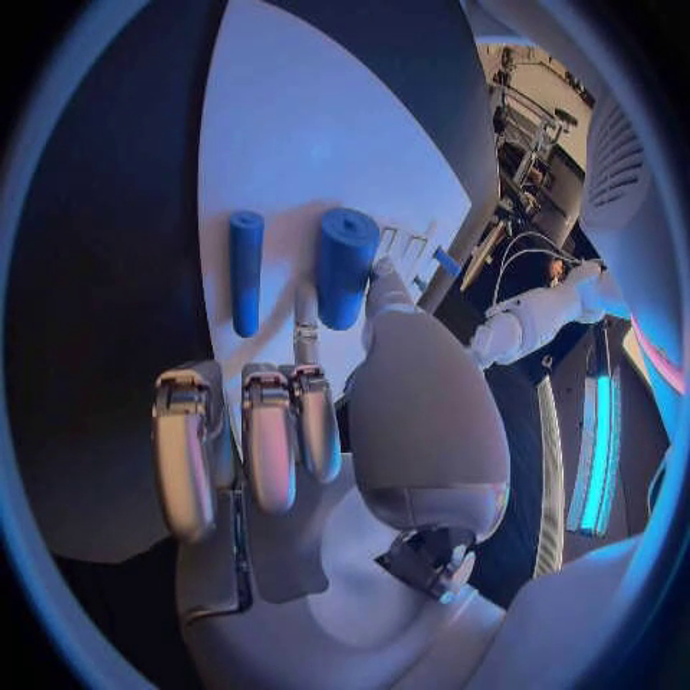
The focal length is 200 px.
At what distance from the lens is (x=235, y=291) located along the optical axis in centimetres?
7.8

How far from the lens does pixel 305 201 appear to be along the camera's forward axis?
3.46 inches

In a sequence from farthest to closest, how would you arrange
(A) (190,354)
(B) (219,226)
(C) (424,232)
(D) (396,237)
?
(C) (424,232)
(D) (396,237)
(A) (190,354)
(B) (219,226)

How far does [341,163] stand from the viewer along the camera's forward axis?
85 millimetres

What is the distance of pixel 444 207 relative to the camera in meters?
0.198

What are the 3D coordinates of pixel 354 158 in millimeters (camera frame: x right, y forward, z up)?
(8, 88, 82)

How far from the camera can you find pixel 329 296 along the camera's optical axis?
11.7 cm

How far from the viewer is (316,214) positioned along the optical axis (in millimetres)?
98

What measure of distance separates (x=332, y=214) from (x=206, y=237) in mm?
65

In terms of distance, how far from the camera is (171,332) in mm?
77

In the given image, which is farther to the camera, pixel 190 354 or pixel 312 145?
pixel 190 354

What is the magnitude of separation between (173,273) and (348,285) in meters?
0.090

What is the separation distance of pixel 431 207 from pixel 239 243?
198 mm

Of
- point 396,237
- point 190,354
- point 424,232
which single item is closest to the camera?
point 190,354

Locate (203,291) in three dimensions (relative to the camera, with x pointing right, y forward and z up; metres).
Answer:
(-0.067, 0.080, 0.021)

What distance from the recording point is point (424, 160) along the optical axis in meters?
0.122

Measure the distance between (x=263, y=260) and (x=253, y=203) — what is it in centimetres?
2.7

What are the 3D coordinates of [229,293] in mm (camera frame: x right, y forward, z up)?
(-58, 90, 21)

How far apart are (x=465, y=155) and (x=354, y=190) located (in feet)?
0.579

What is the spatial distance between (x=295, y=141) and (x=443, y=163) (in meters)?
0.157

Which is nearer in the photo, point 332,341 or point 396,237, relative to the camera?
point 396,237

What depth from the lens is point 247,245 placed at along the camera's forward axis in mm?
66

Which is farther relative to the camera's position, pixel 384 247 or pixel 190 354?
pixel 384 247
